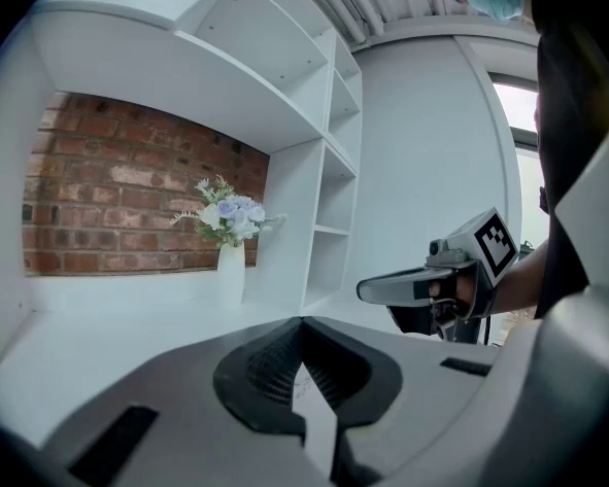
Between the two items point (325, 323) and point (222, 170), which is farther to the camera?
point (222, 170)

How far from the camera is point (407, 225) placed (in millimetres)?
558

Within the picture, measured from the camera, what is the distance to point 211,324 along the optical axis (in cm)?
30.7

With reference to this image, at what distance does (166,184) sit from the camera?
13.45 inches

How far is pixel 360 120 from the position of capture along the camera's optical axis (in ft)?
1.931

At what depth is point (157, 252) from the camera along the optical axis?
1.154 feet

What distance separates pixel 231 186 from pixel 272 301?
16.78 inches

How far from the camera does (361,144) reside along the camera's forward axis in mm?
644

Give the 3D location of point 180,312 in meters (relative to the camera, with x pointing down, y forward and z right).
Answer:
(0.177, 0.312, -0.312)

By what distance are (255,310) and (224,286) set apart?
4.40 inches

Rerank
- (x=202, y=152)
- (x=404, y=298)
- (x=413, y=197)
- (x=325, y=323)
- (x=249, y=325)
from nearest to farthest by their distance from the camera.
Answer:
(x=325, y=323)
(x=404, y=298)
(x=249, y=325)
(x=202, y=152)
(x=413, y=197)

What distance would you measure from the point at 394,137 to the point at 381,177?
8.20 inches

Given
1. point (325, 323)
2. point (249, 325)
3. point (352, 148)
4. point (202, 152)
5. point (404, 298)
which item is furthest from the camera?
point (352, 148)

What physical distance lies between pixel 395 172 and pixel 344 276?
496mm

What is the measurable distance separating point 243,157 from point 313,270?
1.860ft

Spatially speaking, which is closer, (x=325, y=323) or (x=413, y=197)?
(x=325, y=323)

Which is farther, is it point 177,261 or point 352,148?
point 352,148

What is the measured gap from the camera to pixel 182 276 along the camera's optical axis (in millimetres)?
361

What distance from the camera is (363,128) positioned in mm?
634

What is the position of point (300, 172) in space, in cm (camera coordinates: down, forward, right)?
(-21.0, 43.5, -1.1)

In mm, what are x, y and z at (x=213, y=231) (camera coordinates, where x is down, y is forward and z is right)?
(-30, 342, -219)

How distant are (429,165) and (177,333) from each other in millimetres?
967

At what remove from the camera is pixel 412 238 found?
54.9 centimetres
